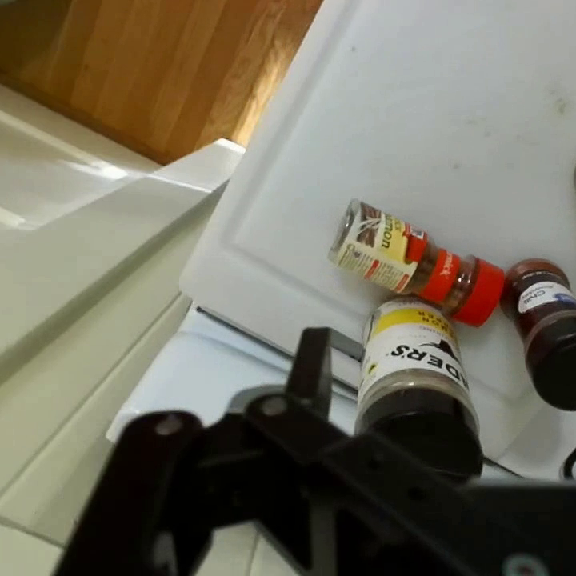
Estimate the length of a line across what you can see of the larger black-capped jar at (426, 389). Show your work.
True size ≈ 6.2 cm
Edge pixels: (357, 402), (467, 382)
Apparent size = √((467 − 357)² + (402 − 382)²) = 112 px
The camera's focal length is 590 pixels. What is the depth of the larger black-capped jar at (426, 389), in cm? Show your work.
Depth = focal length × true size / apparent size = 590 × 6.2 / 112 = 32.7 cm
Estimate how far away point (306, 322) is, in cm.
43.2
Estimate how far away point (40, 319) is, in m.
0.44
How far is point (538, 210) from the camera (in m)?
0.39
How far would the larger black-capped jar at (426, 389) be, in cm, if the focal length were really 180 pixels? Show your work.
Depth = focal length × true size / apparent size = 180 × 6.2 / 112 = 10.0 cm
